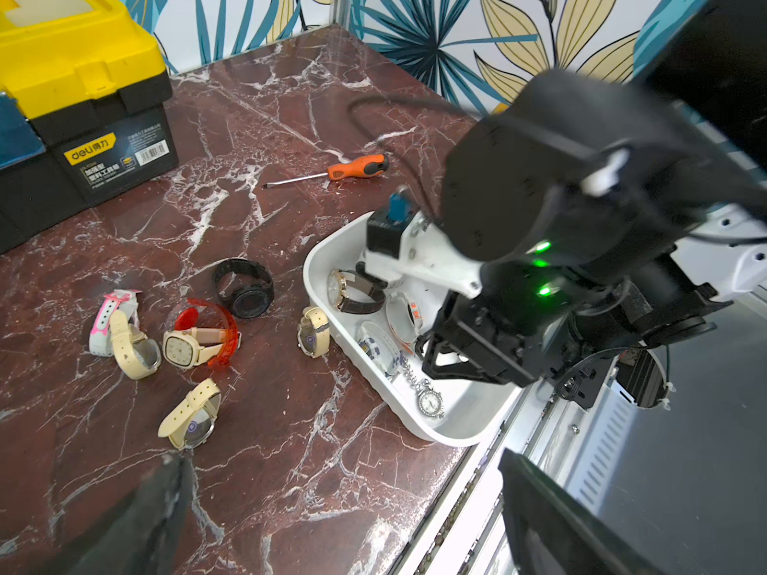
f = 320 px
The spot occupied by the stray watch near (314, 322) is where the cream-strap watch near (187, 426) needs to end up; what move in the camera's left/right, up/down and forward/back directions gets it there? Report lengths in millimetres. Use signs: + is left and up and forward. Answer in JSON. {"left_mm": -109, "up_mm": 83, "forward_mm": 24}
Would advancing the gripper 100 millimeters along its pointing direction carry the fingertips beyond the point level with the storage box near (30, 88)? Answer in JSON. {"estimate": false}
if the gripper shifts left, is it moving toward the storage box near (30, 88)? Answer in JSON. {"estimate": true}
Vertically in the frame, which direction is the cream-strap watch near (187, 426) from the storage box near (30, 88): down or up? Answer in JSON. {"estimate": "down"}
